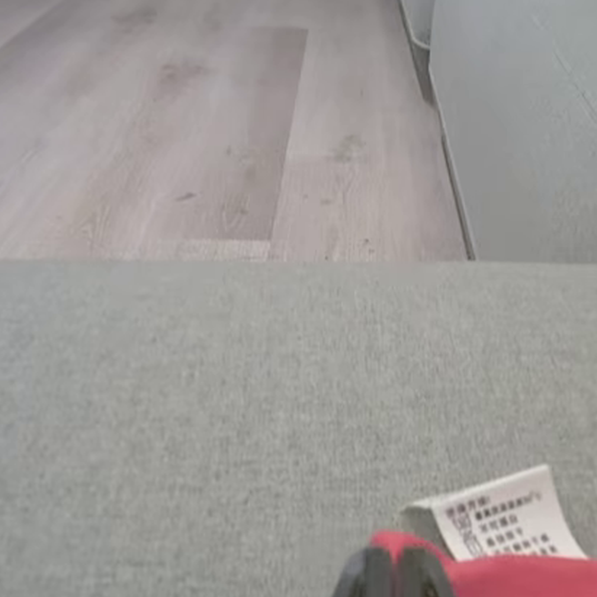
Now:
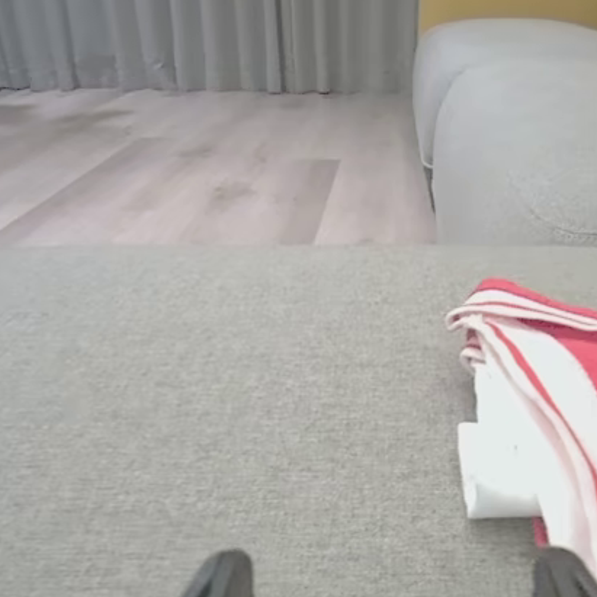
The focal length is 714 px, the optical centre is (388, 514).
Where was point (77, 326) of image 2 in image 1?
[42, 581]
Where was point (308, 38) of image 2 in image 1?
out of view
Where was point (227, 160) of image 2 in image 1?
[175, 27]
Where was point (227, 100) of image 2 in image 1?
out of view
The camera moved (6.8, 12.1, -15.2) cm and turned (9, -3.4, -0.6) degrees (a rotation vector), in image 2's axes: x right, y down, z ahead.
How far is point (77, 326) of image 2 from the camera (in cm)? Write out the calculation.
Same point in image 1: (42, 581)
Lens distortion: small
Without the rotation = (42, 581) rotated by (-9, 3.4, 0.6) degrees = (83, 690)
Disparity in y = 690 - 326 = 364 px
Pixels from centre = 690 - 514 = 176 px
Depth = (focal length * move down - pixels from centre * move ahead) / disparity = (714 * 12.1 - 176 * (-15.2)) / 364 = (8639.4 - (-2675.2)) / 364 = 11314.6 / 364 = 31.1 cm
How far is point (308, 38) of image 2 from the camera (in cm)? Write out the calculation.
Same point in image 1: out of view, so can't triangulate
Estimated depth ≈ 310.7 cm
